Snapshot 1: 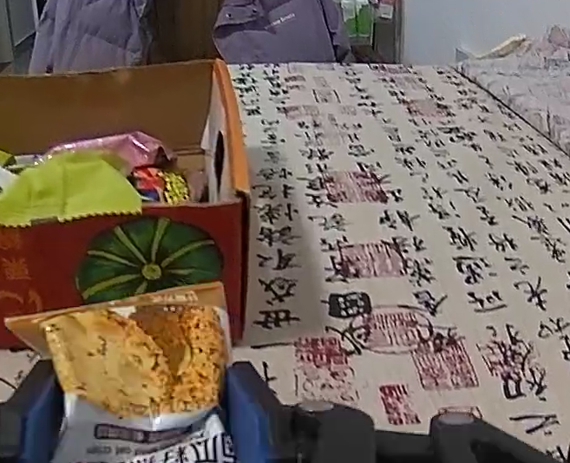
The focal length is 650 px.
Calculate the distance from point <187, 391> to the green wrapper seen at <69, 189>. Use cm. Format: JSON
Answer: {"value_cm": 13.2}
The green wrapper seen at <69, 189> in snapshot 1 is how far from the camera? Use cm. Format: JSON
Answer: {"value_cm": 23.8}
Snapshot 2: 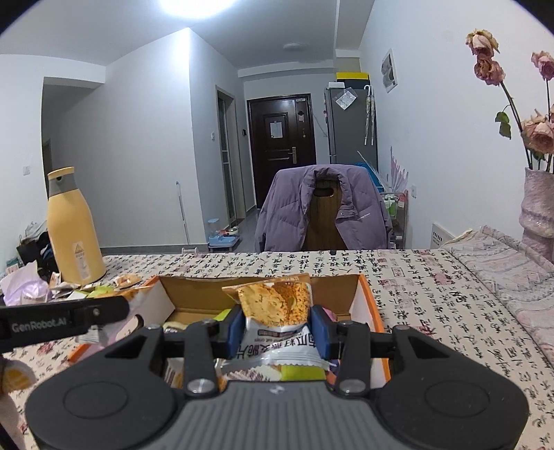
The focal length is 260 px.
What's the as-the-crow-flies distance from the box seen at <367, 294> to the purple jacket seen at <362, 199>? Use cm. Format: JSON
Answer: {"value_cm": 87.8}
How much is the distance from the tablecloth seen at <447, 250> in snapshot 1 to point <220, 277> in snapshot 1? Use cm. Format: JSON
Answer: {"value_cm": 15.4}
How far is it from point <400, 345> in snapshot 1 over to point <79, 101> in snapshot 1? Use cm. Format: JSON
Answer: {"value_cm": 28.8}
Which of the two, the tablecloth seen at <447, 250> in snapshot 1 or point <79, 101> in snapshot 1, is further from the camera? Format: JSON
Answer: {"value": "point <79, 101> in snapshot 1"}
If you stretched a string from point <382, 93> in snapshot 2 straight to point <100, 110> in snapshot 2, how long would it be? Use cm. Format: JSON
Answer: {"value_cm": 340.1}
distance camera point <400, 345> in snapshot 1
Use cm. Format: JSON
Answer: {"value_cm": 28.2}
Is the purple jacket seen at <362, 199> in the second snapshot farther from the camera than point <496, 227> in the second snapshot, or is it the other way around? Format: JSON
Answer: {"value": "purple jacket seen at <362, 199> in the second snapshot"}
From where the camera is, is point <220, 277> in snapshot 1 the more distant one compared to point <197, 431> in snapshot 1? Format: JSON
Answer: {"value": true}
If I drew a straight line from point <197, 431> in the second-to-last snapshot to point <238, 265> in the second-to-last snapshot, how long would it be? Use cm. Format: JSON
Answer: {"value_cm": 13.3}
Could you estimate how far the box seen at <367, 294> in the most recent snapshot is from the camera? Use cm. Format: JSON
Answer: {"value_cm": 29.9}
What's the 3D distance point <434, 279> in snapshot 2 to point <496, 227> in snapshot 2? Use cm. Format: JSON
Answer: {"value_cm": 60.3}
